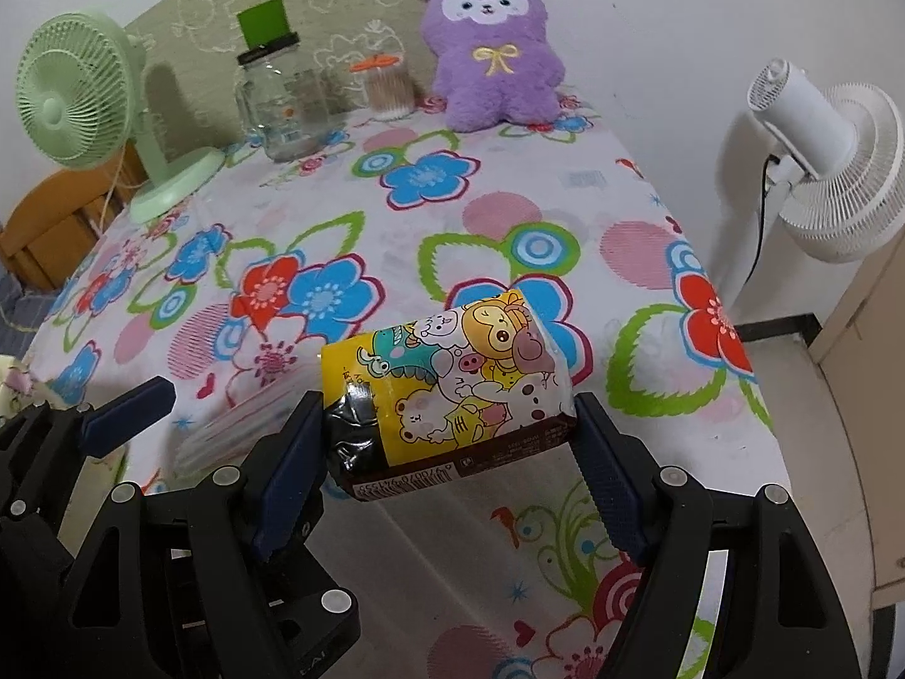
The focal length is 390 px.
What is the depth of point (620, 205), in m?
0.249
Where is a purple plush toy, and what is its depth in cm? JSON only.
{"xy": [494, 56], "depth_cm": 32.0}
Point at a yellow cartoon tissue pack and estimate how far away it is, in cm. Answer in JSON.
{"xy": [453, 395], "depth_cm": 10.6}
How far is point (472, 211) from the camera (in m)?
0.265
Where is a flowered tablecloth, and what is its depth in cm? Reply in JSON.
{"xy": [516, 219], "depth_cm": 25.2}
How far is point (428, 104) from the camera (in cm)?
44.5
